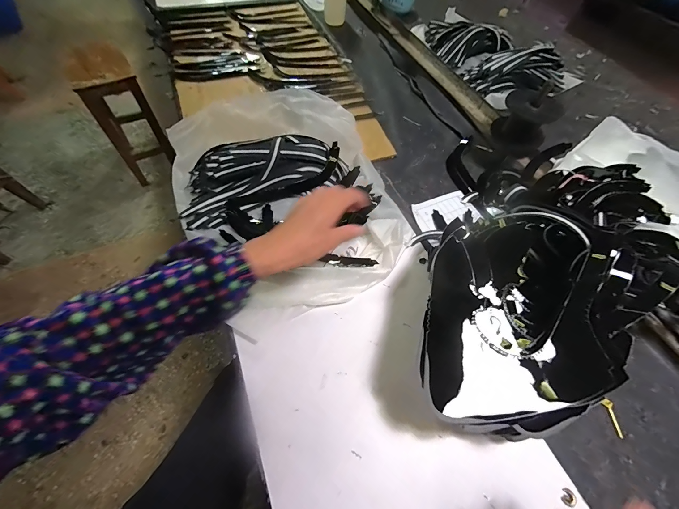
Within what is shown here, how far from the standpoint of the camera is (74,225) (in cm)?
144.1

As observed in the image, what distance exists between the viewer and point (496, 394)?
0.294 meters

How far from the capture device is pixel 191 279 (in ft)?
0.889

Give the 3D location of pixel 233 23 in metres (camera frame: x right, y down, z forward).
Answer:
(-0.311, -0.680, 0.850)

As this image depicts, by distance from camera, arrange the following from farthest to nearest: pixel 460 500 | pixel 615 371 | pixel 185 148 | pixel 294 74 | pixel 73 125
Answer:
pixel 73 125 → pixel 294 74 → pixel 185 148 → pixel 460 500 → pixel 615 371

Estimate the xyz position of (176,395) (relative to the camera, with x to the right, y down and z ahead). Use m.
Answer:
(-0.598, 0.517, 1.053)

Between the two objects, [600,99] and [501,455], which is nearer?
[501,455]

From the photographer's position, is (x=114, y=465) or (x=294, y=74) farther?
(x=114, y=465)

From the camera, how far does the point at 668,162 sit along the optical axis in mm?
599

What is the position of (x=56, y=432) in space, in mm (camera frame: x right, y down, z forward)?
(-227, 143, 230)

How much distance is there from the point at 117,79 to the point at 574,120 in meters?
1.690

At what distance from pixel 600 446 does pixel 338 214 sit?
425mm

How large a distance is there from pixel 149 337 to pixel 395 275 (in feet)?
1.066

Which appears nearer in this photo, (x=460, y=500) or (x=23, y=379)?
(x=23, y=379)

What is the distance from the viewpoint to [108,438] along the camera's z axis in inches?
38.80

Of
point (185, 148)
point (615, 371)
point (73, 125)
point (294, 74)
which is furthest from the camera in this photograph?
point (73, 125)

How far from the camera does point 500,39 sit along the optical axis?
0.813 m

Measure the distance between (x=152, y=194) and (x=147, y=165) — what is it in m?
0.193

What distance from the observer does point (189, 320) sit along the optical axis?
0.287m

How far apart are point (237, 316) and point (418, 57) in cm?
74.9

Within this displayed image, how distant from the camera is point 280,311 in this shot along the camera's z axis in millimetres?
407

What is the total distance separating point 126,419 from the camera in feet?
3.308

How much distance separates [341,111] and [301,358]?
459mm
